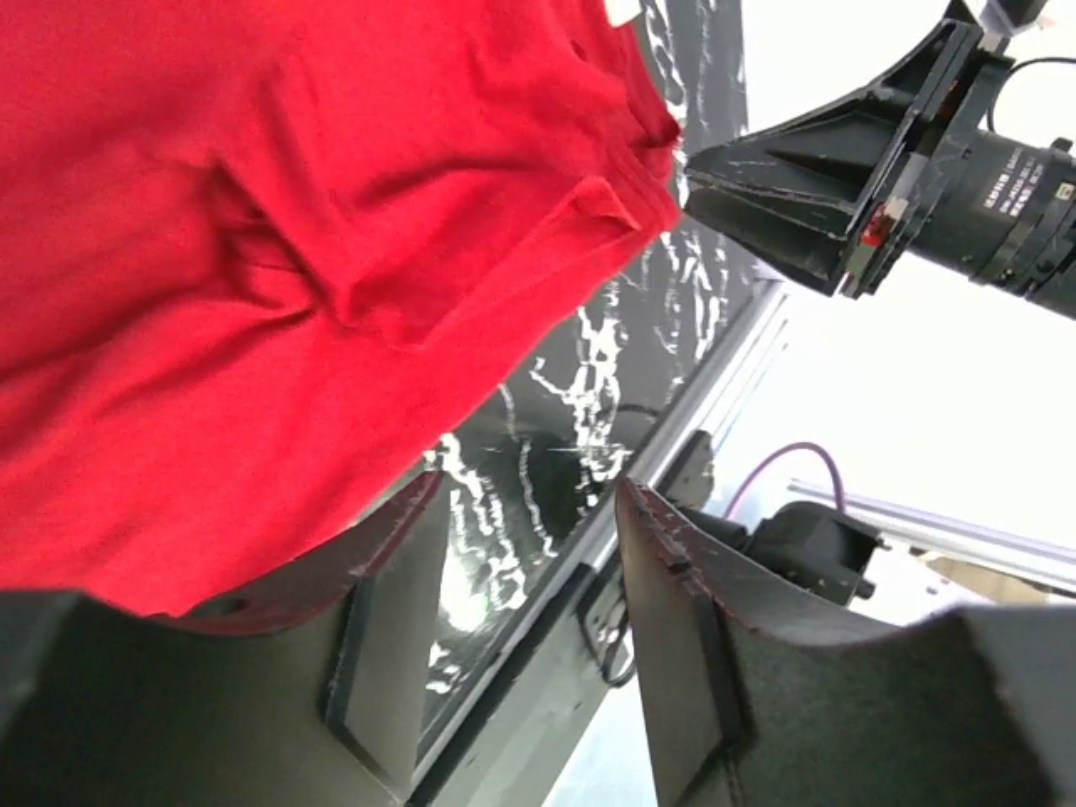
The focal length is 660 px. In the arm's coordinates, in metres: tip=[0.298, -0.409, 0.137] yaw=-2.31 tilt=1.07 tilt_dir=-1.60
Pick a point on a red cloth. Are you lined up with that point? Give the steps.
Red cloth: pixel (296, 222)
Spot straight below the gripper: (252, 413)
Error right in the picture ≈ 0.012 m
Error up in the picture ≈ 0.061 m
Picture right, in the arm's axes = (cos(yaw), sin(yaw)) = (cos(-2.31), sin(-2.31)) = (-0.674, -0.739)
Picture up, in the arm's axes = (-sin(yaw), cos(yaw)) = (0.739, -0.674)
Move = error right · picture right + error up · picture up = 0.012 · (-0.674, -0.739) + 0.061 · (0.739, -0.674) = (0.037, -0.050) m
Target = tip + move = (0.298, -0.409) + (0.037, -0.050) = (0.335, -0.459) m
Length of the move = √(0.037² + (-0.050)²) = 0.062 m
Lined up (within 0.02 m)? 0.062 ≥ 0.02, so no
